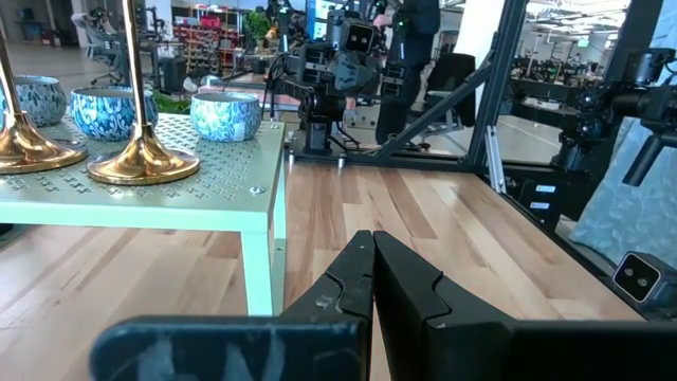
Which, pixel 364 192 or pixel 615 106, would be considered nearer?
pixel 364 192

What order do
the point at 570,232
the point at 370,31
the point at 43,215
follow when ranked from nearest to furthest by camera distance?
the point at 43,215 → the point at 370,31 → the point at 570,232

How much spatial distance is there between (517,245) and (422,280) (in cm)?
48.9

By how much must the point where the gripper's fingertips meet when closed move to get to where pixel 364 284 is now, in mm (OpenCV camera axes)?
(-5, -1, -39)

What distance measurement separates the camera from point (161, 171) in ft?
0.678

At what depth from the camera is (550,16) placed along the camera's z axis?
3.902 meters

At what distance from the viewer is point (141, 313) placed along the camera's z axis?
306mm

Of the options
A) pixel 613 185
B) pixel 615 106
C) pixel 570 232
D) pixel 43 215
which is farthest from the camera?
pixel 570 232

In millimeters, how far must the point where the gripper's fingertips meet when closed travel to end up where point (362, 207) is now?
451

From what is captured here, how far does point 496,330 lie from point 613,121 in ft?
3.001

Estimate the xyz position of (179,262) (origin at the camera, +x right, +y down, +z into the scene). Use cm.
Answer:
(-17.9, 7.7, 37.9)

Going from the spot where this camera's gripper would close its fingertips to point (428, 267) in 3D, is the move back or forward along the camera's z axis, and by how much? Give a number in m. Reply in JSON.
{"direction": "back", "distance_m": 0.031}

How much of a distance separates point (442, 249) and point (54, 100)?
44.9cm

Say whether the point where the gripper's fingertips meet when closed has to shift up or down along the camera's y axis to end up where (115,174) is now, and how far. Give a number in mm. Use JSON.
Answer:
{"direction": "up", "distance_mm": 30}

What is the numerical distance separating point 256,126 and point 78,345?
228 millimetres

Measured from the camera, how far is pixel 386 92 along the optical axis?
62.2 centimetres

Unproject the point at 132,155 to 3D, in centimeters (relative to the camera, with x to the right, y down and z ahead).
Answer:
(-12.6, -2.3, 20.6)

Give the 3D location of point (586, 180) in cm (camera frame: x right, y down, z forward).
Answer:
(58.9, -3.2, 81.4)

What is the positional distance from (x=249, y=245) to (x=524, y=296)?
0.332 metres

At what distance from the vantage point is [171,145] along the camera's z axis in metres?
0.273

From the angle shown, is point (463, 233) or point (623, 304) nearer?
point (623, 304)

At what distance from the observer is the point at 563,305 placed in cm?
37.4

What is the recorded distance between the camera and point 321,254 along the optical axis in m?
0.423

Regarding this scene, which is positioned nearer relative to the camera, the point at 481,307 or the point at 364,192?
the point at 481,307

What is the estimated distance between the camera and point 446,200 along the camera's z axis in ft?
2.048

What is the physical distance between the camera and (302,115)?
29.04 inches

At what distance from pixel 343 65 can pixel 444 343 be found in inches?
21.41
